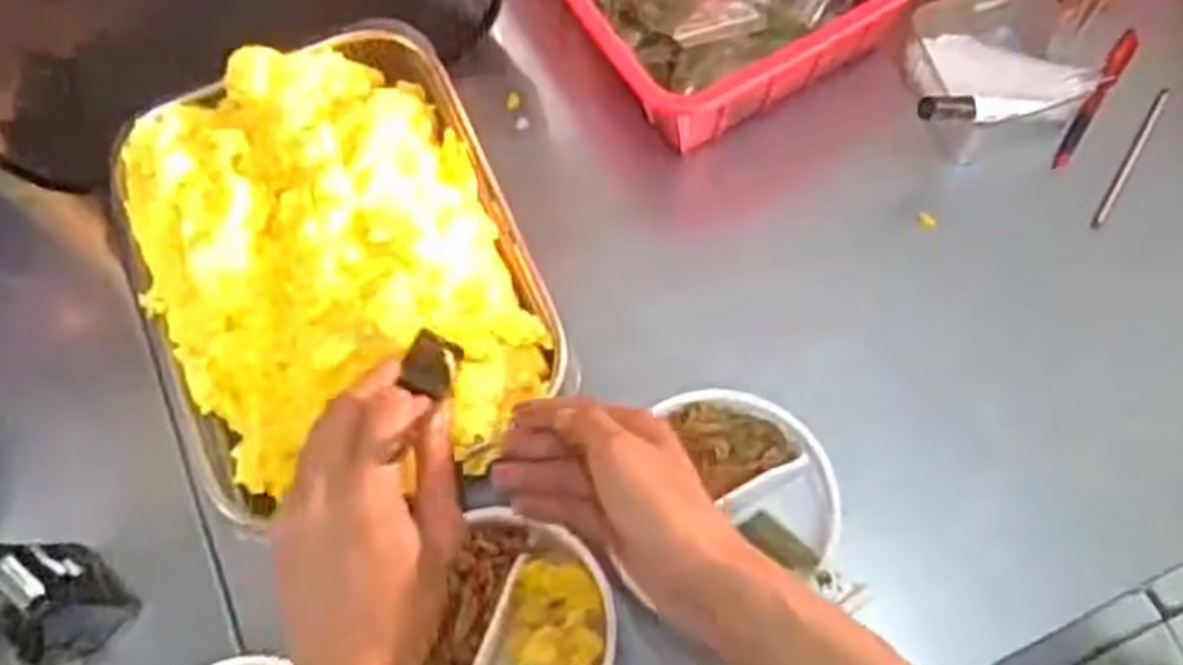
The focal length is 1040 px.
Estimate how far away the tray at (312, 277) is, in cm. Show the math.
Opposite edges: (328, 37), (478, 472)
Actual size ≈ 27.1 cm
Apparent size = sqrt((478 - 328)^2 + (472 - 37)^2) = 460 px
Depth = focal length * actual size / apparent size = 1040 * 27.1 / 460 = 61.3 cm
